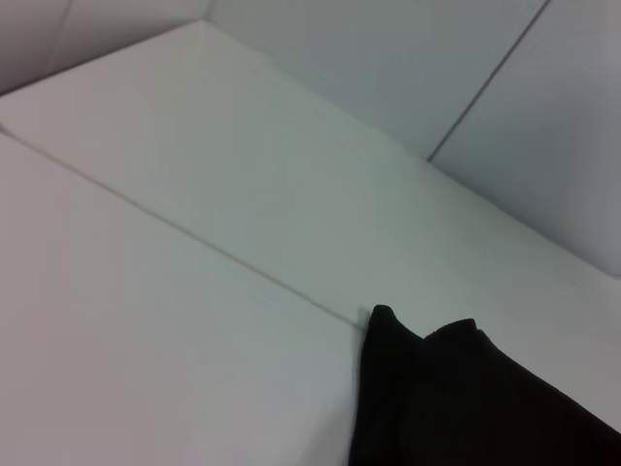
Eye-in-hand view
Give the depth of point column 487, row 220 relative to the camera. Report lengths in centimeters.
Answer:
roughly 80.2 cm
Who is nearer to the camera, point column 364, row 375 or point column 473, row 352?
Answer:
point column 364, row 375
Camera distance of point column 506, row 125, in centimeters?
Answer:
roughly 87.6 cm
